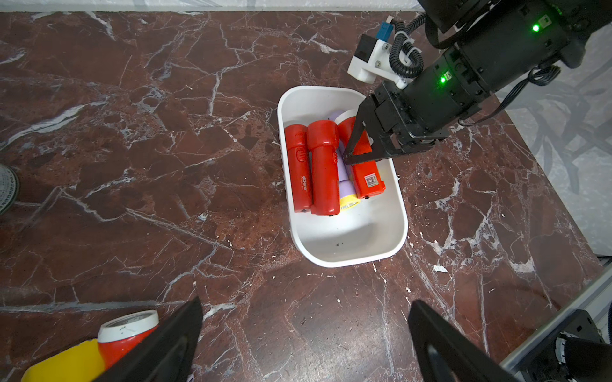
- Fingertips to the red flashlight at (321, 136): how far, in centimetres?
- About 23.2 cm straight-line.
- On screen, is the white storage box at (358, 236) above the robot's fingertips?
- Yes.
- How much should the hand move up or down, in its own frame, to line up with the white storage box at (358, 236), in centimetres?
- Move 12.7 cm down.
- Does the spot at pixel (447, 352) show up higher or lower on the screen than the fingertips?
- The spot at pixel (447, 352) is lower in the picture.
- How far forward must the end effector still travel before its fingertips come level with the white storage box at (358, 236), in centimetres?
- 20.9 cm along the approach axis.
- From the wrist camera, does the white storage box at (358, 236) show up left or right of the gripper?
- Hmm, right.
